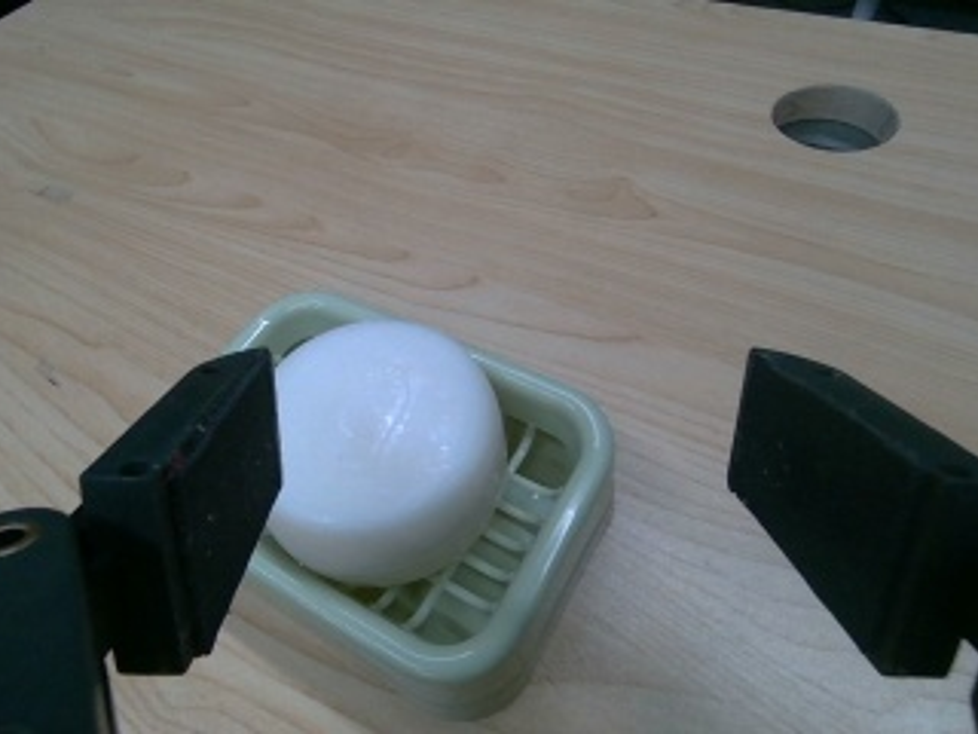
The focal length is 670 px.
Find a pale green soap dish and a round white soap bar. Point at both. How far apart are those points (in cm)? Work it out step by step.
Pale green soap dish: at (444, 631), depth ≈ 16.0 cm
Round white soap bar: at (386, 405), depth ≈ 16.0 cm
Difference across the image ≈ 5.7 cm
Depth difference = 16.0 - 16.0 = 0.0 cm
Distance = √(difference across the image² + depth difference²) = √(5.7² + 0.0²) = 5.7 cm
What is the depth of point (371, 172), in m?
0.31
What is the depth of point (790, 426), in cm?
8.9
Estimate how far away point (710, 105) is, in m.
0.30
